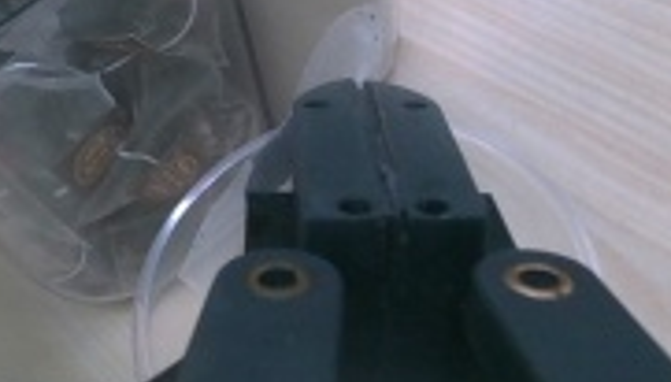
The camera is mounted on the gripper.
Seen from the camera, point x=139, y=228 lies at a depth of 21 cm.
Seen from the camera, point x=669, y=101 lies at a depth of 25 cm.
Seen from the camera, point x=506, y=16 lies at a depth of 28 cm.
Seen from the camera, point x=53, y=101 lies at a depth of 17 cm.
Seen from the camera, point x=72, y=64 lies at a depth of 17 cm.
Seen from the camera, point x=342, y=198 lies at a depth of 9 cm.
